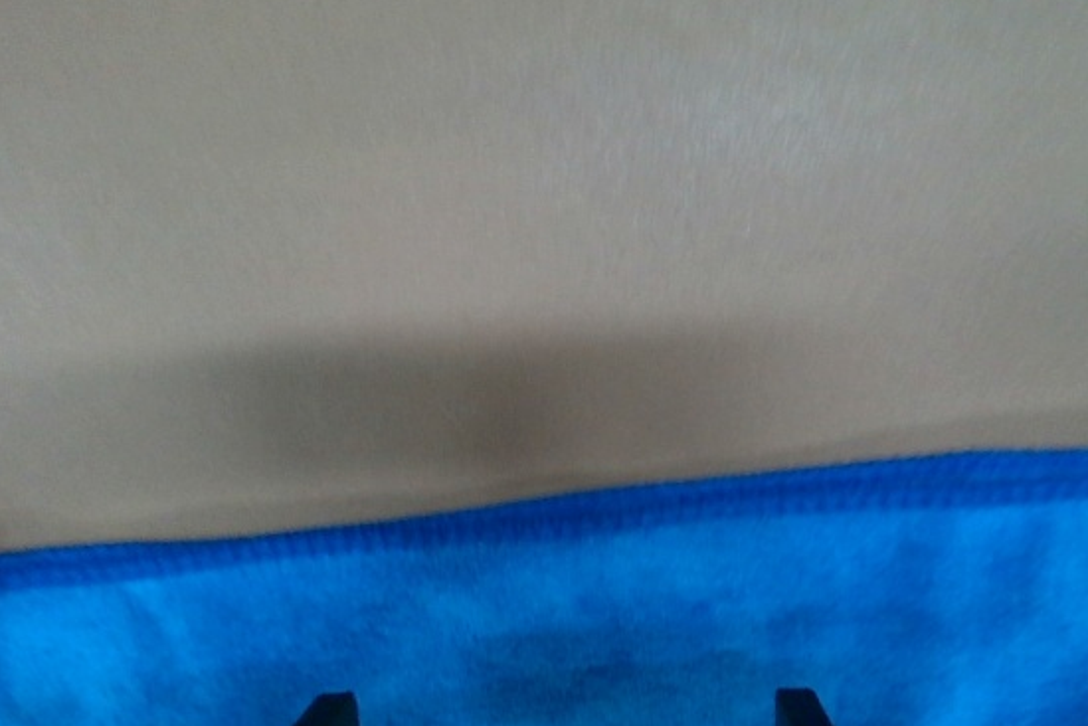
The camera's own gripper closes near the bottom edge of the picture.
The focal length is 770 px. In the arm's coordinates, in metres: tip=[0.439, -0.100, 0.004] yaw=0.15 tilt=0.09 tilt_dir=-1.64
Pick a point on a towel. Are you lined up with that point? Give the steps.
Towel: pixel (634, 608)
Where the gripper would land: (570, 687)
Gap right in the image ≈ 0.014 m
Gap up in the image ≈ 0.020 m
Image right, in the arm's axes = (cos(yaw), sin(yaw)) = (cos(0.15), sin(0.15)) = (0.989, 0.149)
Image up, in the arm's axes = (-sin(yaw), cos(yaw)) = (-0.149, 0.989)
Move = gap right · image right + gap up · image up = 0.014 · (0.989, 0.149) + 0.020 · (-0.149, 0.989) = (0.011, 0.022) m
New position = tip + move = (0.439, -0.100) + (0.011, 0.022) = (0.450, -0.078) m
Length of the move = √(0.011² + 0.022²) = 0.025 m
Lined up (within 0.02 m)? 0.025 ≥ 0.02, so no
